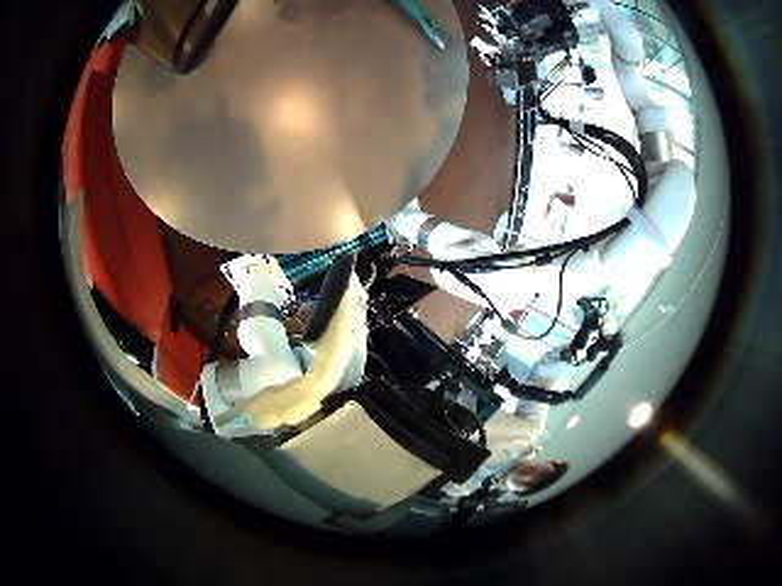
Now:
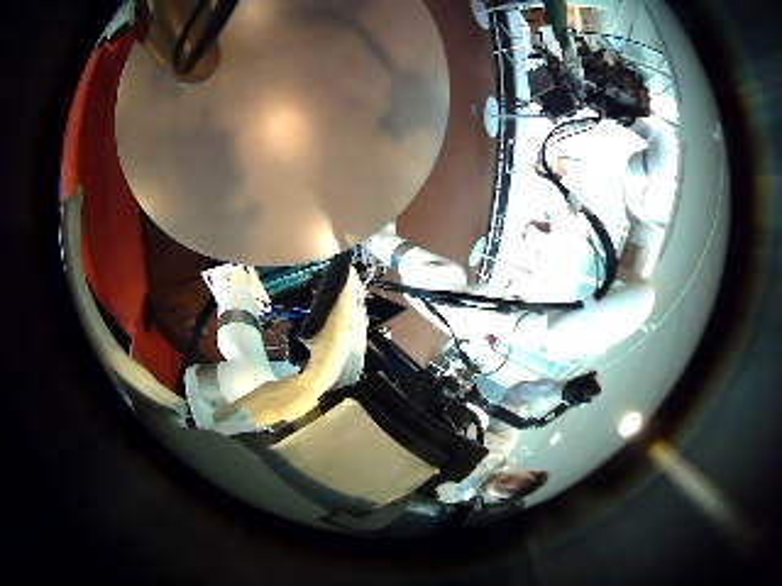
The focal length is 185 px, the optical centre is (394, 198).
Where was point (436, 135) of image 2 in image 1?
[455, 104]
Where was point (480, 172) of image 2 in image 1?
[501, 144]
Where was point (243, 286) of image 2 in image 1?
[263, 277]
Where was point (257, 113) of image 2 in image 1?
[263, 97]
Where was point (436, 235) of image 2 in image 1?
[460, 211]
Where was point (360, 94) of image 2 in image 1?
[370, 65]
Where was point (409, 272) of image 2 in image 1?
[437, 250]
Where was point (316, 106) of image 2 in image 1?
[324, 82]
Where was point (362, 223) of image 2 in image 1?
[384, 201]
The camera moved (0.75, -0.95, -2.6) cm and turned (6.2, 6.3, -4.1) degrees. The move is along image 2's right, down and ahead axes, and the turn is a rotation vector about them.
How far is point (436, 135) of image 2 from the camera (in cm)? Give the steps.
Same point in image 1: (455, 104)
Lens distortion: too large to triangulate
Depth ~ 57.3 cm
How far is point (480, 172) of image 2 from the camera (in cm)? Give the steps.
Same point in image 1: (501, 144)
Lens distortion: too large to triangulate
Depth ~ 242.2 cm
